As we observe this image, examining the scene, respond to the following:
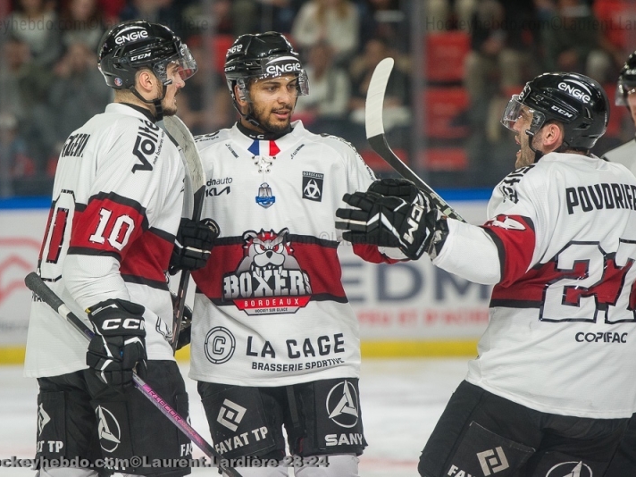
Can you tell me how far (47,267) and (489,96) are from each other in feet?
29.1

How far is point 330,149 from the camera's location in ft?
18.3

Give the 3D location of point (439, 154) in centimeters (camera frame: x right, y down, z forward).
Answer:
(84, -58, 1302)

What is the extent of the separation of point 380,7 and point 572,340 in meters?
9.13

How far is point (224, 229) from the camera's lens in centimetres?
544

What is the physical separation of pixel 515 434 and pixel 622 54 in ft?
30.2

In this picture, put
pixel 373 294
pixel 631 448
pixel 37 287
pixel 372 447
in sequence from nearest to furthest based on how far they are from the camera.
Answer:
pixel 37 287 → pixel 631 448 → pixel 372 447 → pixel 373 294

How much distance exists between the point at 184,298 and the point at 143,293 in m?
0.67

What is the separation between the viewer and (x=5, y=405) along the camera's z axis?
994 centimetres

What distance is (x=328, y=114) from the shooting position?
13391 mm

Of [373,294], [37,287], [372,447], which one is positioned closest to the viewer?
[37,287]

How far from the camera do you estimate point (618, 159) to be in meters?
6.95

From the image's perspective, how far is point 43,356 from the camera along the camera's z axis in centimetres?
491

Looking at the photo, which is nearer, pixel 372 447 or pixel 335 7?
pixel 372 447

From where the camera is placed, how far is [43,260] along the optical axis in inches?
197

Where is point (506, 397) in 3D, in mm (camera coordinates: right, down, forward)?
(459, 387, 4594)

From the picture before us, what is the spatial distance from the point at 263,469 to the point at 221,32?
27.5 ft

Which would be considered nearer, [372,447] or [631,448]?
[631,448]

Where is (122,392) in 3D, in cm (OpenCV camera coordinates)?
(-48, 38, 462)

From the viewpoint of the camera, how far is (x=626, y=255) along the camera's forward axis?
4.65 m

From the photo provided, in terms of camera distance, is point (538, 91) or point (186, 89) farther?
point (186, 89)

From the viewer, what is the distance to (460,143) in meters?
13.2

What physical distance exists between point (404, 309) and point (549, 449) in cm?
764
